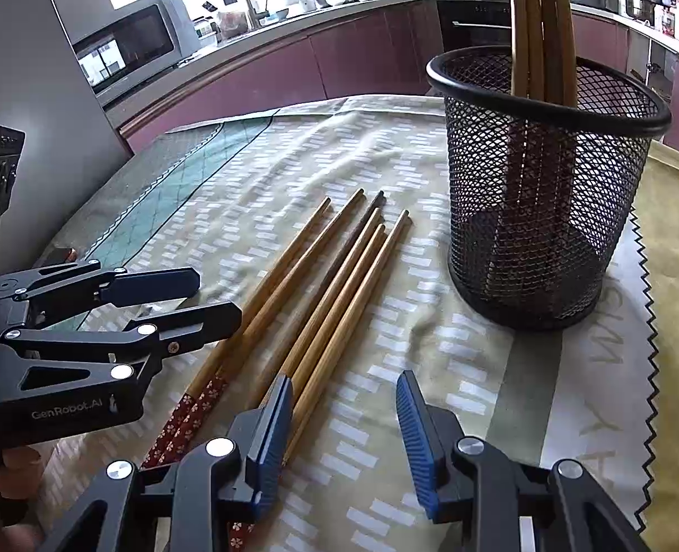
Input: From the spot at (x=320, y=392), how far is the spot at (x=97, y=83)? (in cm) Digits only.
Output: 95.3
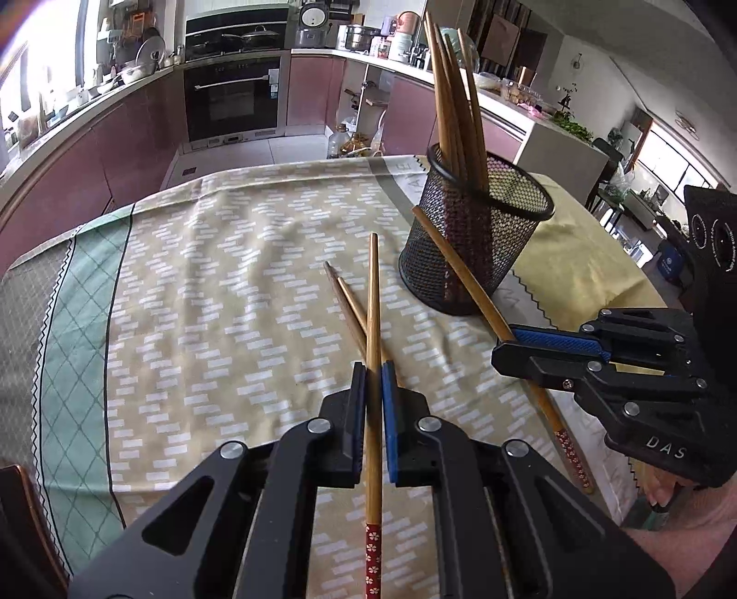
Input: From the spot at (x=173, y=95), how far is the spot at (x=280, y=139)? (in cm) Digits only.
Output: 102.4
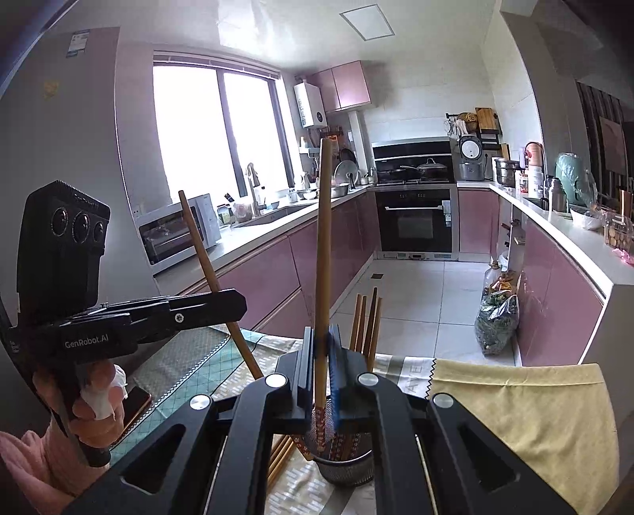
Input: From the spot at (x=463, y=114), how far is the spot at (x=507, y=170)? (in cm) Digits only.
Output: 102.5
